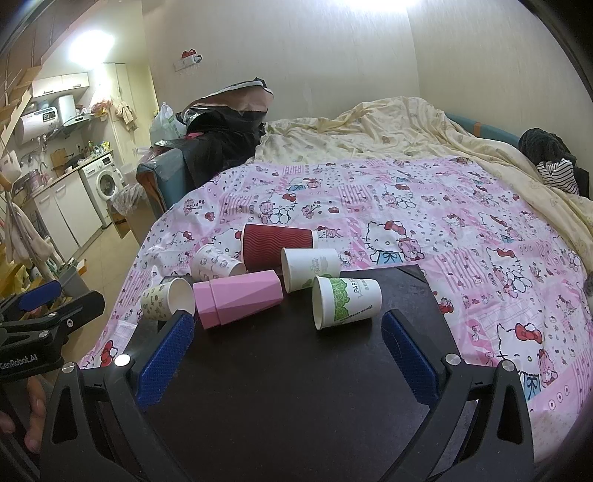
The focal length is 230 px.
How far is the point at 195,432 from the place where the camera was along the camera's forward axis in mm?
180

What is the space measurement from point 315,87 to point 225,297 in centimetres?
165.9

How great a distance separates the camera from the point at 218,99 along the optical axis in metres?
1.095

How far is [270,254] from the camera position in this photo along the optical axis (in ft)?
1.235

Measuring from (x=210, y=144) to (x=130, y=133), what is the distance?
2.622 metres

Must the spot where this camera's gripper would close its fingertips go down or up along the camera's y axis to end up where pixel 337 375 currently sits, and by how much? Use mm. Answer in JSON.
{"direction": "down", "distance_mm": 116}

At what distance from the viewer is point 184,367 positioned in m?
0.254

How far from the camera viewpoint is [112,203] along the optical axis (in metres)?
0.752

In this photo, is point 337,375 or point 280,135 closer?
point 337,375

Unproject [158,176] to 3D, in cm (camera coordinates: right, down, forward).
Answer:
(-35.2, -19.2, 53.4)

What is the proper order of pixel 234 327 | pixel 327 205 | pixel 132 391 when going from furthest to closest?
1. pixel 327 205
2. pixel 234 327
3. pixel 132 391

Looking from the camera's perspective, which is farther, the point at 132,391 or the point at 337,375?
the point at 337,375

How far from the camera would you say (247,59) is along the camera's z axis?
1.230 m

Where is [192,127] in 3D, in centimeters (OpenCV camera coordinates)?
(-51.2, -64.8, 104.7)

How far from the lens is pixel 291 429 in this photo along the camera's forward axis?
0.608ft

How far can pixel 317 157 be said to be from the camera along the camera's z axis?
38.48 inches

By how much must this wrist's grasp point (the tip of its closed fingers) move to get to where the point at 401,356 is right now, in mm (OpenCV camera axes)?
(49, 11, -47)

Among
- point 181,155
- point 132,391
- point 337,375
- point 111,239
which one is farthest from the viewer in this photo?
point 111,239

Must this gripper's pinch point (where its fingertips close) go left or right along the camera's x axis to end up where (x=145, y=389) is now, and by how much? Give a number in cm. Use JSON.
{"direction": "left", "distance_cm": 5.1}

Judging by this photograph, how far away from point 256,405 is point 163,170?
1.993 feet

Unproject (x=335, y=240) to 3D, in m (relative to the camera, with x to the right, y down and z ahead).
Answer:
(0.098, -0.012, 0.457)

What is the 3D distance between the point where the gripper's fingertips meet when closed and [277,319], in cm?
20.1

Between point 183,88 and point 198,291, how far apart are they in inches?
69.45

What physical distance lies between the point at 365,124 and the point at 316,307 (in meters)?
1.317

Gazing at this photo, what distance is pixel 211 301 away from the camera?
278 mm

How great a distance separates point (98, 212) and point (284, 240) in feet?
9.120

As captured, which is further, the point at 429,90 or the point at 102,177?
the point at 102,177
